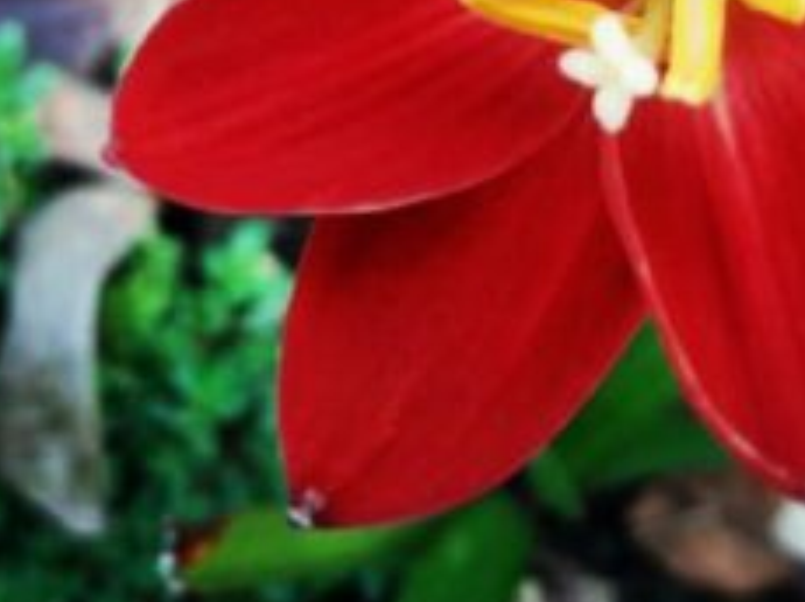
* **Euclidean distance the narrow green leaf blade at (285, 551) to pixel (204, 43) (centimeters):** 5
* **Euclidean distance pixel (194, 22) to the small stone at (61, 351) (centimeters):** 7
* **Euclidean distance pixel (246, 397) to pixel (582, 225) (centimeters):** 7
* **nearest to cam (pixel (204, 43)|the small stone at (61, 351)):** pixel (204, 43)
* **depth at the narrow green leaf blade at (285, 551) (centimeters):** 21
